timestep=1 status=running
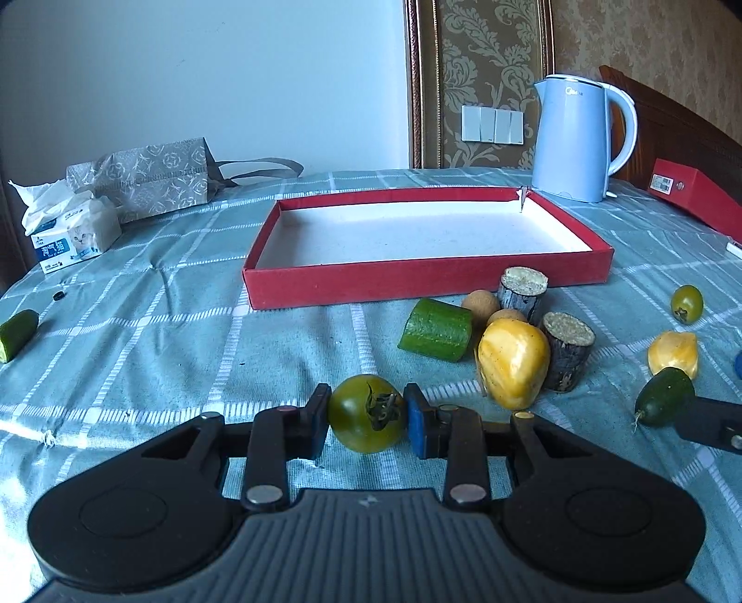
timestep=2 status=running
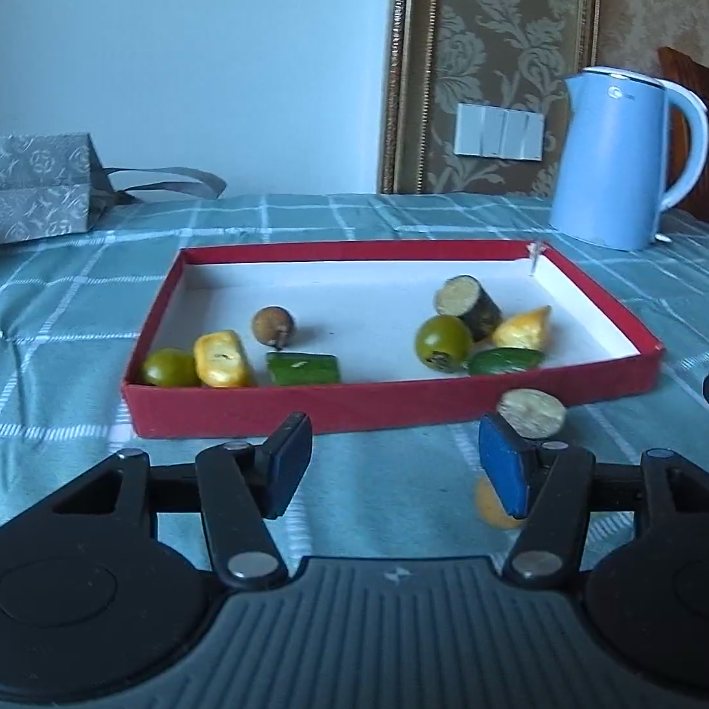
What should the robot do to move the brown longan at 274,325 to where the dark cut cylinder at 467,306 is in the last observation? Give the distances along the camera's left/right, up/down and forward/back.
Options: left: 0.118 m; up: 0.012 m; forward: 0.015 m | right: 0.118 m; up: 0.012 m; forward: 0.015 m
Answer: right: 0.118 m; up: 0.012 m; forward: 0.015 m
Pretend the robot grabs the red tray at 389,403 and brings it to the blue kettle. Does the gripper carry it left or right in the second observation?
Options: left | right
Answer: right
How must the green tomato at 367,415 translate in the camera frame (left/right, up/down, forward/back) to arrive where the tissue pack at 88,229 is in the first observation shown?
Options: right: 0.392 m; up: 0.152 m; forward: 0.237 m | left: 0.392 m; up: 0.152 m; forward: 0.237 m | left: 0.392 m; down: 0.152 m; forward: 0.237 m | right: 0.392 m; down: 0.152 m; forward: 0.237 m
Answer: left: 0.392 m; up: 0.152 m; forward: 0.237 m
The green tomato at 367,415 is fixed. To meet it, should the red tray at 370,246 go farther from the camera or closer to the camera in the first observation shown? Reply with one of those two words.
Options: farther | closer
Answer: closer
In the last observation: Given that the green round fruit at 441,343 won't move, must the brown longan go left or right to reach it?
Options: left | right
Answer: right
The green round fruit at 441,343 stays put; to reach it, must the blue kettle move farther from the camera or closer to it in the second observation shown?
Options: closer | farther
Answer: closer
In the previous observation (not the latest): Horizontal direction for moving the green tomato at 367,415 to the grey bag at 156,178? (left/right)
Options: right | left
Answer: left
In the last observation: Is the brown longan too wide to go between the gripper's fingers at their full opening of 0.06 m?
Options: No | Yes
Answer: No
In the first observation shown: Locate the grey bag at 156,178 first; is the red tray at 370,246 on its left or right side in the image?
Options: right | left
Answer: right
